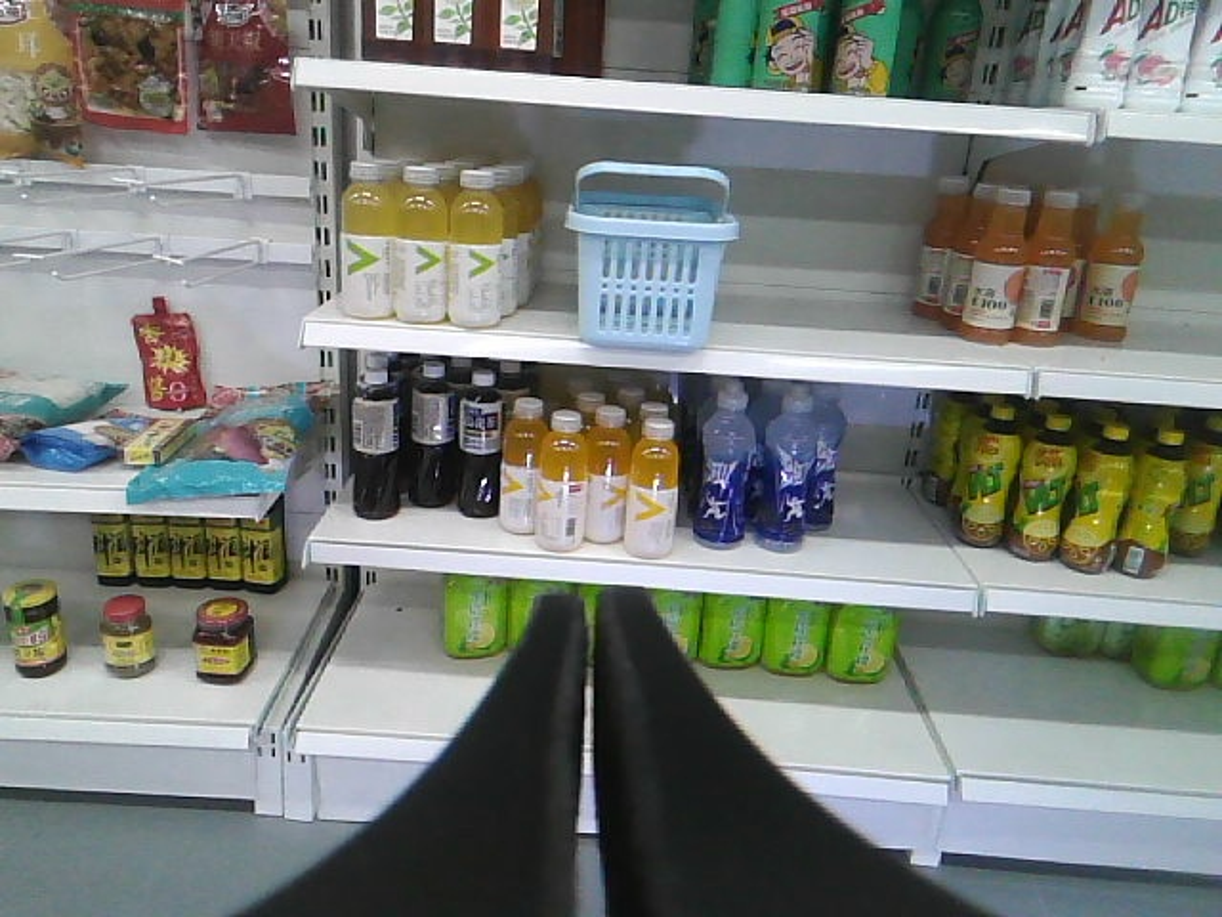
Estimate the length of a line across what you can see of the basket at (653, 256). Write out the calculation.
Real span ≈ 16.5 cm
Edges: (577, 252), (722, 261)
Span in pixels = √((722 − 577)² + (261 − 252)²) = 145 px
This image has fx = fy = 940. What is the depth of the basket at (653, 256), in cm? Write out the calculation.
Depth = focal length × real span ÷ span in pixels = 940 × 16.5 ÷ 145 = 107.0 cm
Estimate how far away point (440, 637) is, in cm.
148.7
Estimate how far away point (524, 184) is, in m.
1.257
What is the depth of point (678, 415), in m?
1.376
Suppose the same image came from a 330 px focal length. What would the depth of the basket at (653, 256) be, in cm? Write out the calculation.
Depth = focal length × real span ÷ span in pixels = 330 × 16.5 ÷ 145 = 37.6 cm
